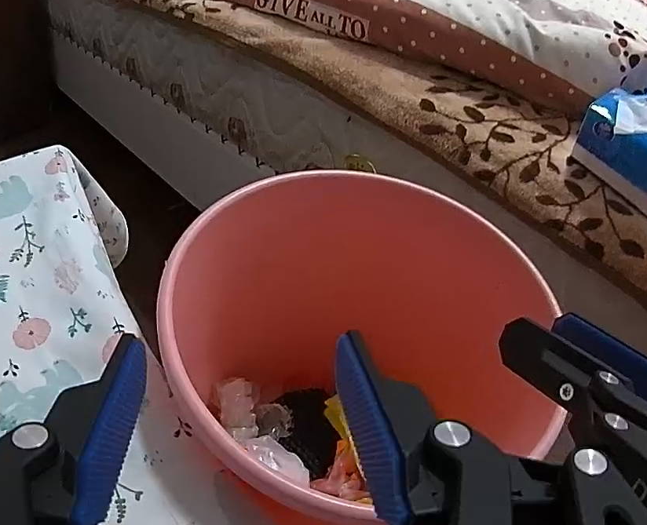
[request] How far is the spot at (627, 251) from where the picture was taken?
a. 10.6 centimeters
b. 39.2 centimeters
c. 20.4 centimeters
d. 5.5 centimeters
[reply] b
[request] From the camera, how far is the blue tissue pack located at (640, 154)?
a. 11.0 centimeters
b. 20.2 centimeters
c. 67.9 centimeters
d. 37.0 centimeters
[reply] d
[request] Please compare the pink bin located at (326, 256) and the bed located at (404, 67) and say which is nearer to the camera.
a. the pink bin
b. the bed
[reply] a
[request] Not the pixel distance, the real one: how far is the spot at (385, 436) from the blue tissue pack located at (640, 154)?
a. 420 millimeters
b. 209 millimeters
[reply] a
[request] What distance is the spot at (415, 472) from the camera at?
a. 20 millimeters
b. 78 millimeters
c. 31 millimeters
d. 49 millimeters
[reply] b
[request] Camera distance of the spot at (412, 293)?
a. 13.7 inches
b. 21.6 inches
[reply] a
